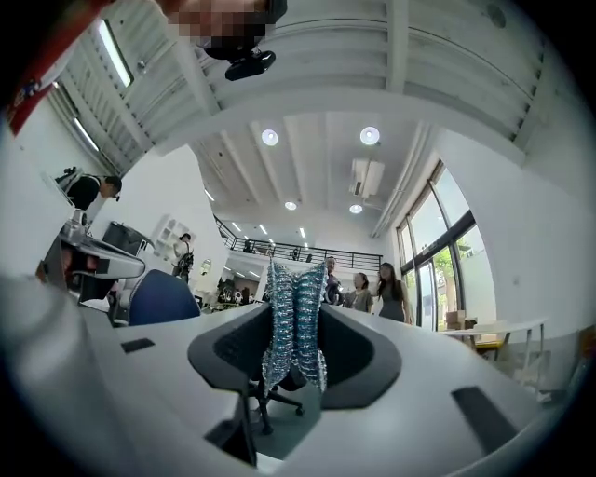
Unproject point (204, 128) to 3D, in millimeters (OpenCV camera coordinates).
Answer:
(-1152, -1333, 1281)

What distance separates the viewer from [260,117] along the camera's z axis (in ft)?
3.693

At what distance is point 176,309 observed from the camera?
2.033 ft

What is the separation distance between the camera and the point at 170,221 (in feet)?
8.713

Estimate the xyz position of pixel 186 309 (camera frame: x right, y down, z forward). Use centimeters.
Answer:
(-69.0, 45.7, 67.7)

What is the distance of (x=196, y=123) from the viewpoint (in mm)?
1274

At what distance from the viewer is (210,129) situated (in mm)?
1274

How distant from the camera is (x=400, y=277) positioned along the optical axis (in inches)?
175.22

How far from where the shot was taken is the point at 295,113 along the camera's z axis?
3.440ft

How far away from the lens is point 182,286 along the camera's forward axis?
715 mm

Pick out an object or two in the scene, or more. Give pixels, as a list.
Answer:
- scrubber (293, 306)
